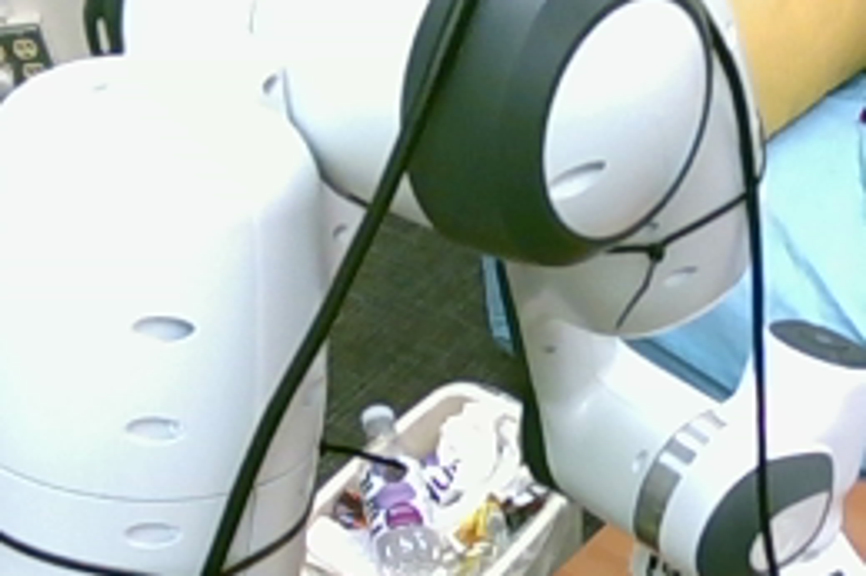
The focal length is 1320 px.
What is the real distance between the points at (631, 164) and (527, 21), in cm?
5.0
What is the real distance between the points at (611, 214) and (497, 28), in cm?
6.3
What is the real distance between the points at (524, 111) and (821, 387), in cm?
43.4
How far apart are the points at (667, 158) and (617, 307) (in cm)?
18.5
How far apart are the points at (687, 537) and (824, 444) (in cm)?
10.6
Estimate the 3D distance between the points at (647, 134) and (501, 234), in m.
0.05
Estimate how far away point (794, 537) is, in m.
0.77
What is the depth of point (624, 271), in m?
0.55
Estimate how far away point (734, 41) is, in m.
0.51
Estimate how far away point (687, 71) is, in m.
0.39
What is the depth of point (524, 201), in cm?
37.9
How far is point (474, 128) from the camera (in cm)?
37.0
